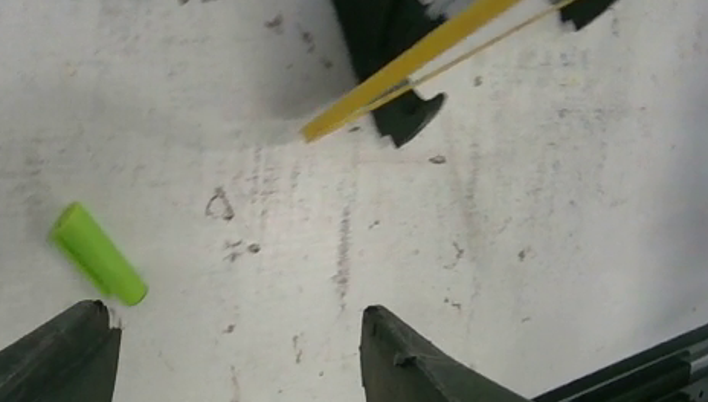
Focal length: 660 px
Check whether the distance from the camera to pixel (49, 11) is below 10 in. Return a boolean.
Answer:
true
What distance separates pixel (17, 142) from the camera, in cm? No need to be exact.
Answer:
20 cm
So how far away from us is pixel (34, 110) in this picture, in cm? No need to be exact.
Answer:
20 cm
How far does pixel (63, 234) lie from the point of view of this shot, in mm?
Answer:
207 mm
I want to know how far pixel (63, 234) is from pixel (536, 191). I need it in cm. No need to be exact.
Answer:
27 cm
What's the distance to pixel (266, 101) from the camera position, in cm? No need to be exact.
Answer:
26 cm
